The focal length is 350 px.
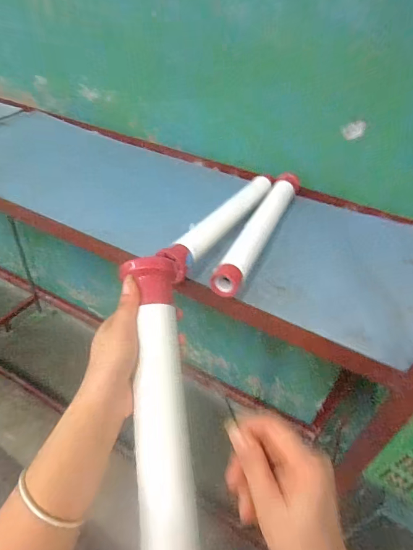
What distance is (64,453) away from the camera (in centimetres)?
27.0

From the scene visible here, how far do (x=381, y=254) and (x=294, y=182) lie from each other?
0.858 feet

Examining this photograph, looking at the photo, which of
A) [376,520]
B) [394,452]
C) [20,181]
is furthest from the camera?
[20,181]

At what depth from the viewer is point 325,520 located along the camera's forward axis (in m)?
0.233

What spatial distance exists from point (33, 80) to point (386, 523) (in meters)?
1.581

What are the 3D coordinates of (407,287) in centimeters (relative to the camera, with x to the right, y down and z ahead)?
(35.9, 2.2, 62.5)

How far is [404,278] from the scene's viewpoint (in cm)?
64.7

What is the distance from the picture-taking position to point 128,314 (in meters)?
0.324

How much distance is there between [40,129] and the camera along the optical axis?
1048mm

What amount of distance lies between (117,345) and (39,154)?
95.5 cm

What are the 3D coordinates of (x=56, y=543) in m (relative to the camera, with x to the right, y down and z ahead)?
(-0.110, 0.197, 0.256)

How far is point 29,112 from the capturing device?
3.502 feet

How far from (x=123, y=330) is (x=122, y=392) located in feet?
0.178

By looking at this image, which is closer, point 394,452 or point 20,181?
point 394,452

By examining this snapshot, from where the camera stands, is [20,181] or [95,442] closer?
[95,442]

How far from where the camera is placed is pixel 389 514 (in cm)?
74.4

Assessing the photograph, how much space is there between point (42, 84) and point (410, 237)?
1.187 meters

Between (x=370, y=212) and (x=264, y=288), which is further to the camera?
(x=370, y=212)

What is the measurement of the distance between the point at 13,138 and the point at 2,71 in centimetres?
35.1

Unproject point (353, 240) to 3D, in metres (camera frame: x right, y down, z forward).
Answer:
(0.316, -0.075, 0.751)

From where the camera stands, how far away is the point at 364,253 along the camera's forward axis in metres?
0.716

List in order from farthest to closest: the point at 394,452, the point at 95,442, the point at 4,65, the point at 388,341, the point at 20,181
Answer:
the point at 4,65 > the point at 20,181 > the point at 394,452 > the point at 388,341 > the point at 95,442

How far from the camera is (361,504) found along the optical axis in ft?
2.541
